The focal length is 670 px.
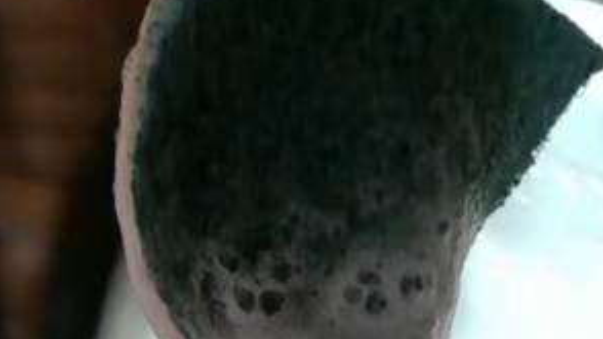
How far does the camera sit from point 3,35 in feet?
0.51

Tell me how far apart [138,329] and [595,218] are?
0.419 ft

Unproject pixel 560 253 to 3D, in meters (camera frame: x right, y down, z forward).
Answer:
(0.073, 0.024, 0.184)

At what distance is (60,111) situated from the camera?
0.521ft

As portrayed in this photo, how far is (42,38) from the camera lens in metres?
0.16

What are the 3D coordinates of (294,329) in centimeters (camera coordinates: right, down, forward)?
(-0.1, 1.9, 8.0)

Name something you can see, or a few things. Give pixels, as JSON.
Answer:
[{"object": "sudsy green sponge", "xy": [335, 111]}]

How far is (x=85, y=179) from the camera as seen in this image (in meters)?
0.16

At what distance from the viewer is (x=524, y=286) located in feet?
0.59

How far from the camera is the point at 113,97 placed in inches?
6.33

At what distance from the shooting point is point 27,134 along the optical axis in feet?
0.52

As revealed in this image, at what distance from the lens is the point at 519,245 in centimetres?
18.1
